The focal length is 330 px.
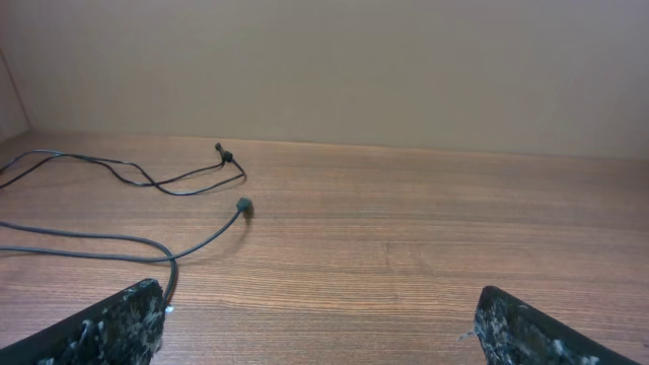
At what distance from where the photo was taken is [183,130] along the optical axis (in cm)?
62.6

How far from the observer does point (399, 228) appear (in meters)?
0.411

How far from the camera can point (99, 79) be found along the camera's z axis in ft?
1.900

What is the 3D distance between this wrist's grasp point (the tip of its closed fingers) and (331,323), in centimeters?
21.2

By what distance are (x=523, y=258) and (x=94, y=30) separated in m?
0.716

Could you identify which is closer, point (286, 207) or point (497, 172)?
point (286, 207)

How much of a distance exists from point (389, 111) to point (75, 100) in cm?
57.8

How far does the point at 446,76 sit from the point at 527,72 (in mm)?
139

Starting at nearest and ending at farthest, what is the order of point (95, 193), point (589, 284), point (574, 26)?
point (589, 284), point (95, 193), point (574, 26)

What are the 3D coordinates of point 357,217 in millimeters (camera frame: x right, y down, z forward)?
(42, 44, 428)

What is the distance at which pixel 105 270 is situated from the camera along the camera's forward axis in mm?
324

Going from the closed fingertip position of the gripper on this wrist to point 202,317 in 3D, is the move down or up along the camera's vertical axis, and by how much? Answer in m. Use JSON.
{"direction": "down", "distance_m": 0.083}

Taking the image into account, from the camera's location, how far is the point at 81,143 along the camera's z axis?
571 mm

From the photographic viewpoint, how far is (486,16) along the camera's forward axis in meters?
0.520

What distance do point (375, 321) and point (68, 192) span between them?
0.431 m

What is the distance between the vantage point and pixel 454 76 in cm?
56.9

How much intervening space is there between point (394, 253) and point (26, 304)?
350 mm

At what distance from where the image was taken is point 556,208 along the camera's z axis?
0.473 m

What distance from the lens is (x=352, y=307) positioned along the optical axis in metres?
0.304

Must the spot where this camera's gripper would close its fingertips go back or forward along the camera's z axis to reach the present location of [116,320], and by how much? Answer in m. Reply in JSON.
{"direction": "back", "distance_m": 0.022}

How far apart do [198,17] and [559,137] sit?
68.4 centimetres

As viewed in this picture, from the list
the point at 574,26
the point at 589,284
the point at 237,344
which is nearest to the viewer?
the point at 237,344

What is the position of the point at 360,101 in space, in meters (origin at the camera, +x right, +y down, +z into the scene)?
(0.064, -0.148, 0.595)

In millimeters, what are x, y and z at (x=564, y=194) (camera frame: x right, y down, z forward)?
(374, 17, 510)

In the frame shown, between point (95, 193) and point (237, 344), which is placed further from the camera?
point (95, 193)

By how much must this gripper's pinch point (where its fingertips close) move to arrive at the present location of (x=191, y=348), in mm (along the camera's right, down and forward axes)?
(-106, 97, 164)
